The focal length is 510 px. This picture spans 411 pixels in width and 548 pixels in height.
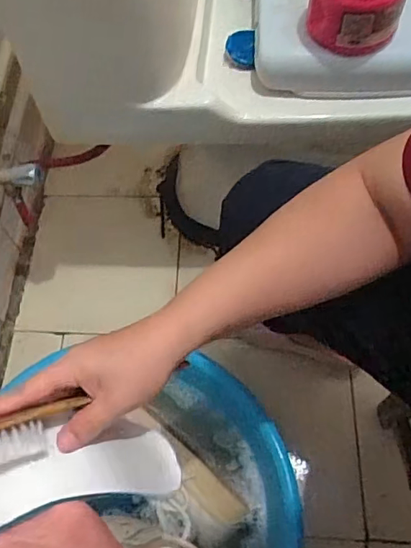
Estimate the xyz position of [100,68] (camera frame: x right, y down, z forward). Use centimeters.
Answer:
(-12.7, -24.7, 59.7)

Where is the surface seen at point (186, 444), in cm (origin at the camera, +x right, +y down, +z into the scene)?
(-2.8, 24.6, 75.6)

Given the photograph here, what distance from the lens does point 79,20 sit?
50.3 centimetres

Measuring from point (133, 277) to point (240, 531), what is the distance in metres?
0.468

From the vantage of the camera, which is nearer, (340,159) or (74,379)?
(74,379)

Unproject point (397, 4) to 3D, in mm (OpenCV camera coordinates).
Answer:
(196, -276, 516)

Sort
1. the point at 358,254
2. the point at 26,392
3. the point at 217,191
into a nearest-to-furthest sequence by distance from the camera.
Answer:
the point at 26,392 < the point at 358,254 < the point at 217,191

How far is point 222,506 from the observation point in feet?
2.305

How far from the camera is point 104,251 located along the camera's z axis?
3.622 ft

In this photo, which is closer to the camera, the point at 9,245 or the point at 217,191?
the point at 217,191

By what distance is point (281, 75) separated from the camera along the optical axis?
1.983ft

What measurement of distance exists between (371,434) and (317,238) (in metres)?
0.568

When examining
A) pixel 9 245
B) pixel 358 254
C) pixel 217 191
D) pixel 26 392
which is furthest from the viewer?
pixel 9 245

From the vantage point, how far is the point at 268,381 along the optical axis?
857 mm

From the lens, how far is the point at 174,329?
0.373 m

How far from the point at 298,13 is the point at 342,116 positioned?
13.1 centimetres

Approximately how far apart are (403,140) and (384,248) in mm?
82

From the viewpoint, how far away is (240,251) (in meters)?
0.402

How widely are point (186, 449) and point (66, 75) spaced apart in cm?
53.1

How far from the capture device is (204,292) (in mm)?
386

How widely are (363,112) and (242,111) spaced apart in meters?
0.146

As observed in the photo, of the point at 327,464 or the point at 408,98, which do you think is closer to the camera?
the point at 408,98

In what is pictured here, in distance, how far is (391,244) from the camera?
0.393 metres
